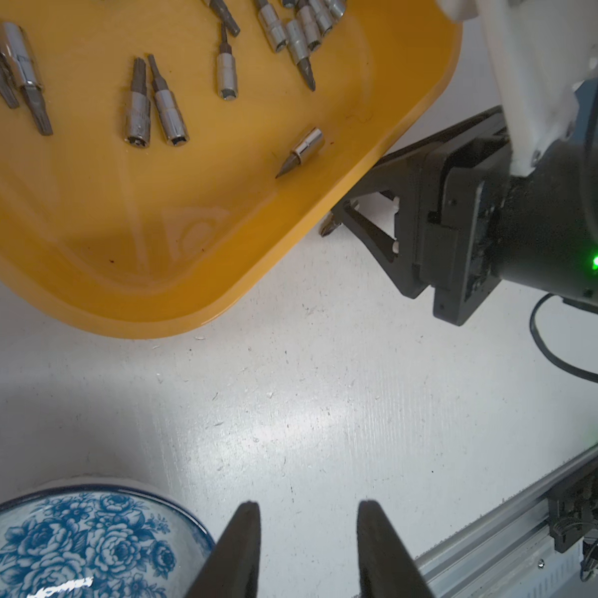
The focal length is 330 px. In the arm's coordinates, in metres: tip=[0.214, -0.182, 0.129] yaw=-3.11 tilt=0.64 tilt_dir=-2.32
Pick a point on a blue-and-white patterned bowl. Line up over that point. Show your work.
Blue-and-white patterned bowl: pixel (75, 539)
Where the gripper would land: (191, 398)
Error right in the picture ≈ -0.058 m
Error up in the picture ≈ -0.052 m
Picture right, in the arm's axes = (cos(yaw), sin(yaw)) = (cos(-3.11), sin(-3.11)) = (-1.000, -0.032)
Picture up, in the arm's axes = (-sin(yaw), cos(yaw)) = (0.032, -1.000)
Move = error right × picture right + error up × picture up = -0.058 × (-1.000, -0.032) + (-0.052) × (0.032, -1.000) = (0.056, 0.054) m
Target = tip + move = (0.214, -0.182) + (0.056, 0.054) = (0.270, -0.128) m
Length of the move = √(0.056² + 0.054²) = 0.078 m
Already lined up (within 0.02 m)? 0.078 ≥ 0.02, so no
